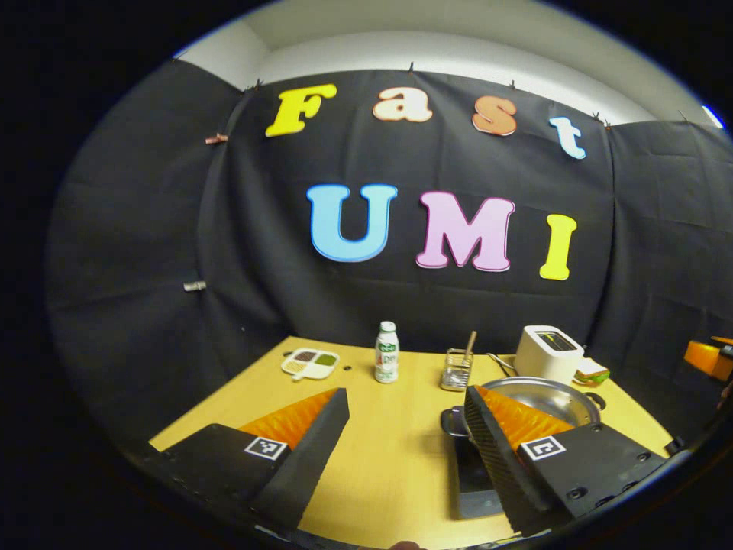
farther from camera: the point at (298, 174) or the point at (305, 413)? point at (298, 174)
farther from camera: the point at (603, 244) or the point at (233, 137)? point at (233, 137)
what is distance of the point at (273, 312) to the camera
Measure in inches. Number only. 37.2
what depth is the point at (346, 349) at
Measure in inches. Number only. 33.5
What's the distance from my viewpoint to the point at (414, 96)? Measure in inches. Number only. 29.4
How far apart are the point at (346, 349) and the point at (298, 174) in real space, point to point? Measure in inches. Number only. 30.3
What distance is there between the point at (305, 413) and the point at (233, 137)? Measure in inches. Number only. 49.1
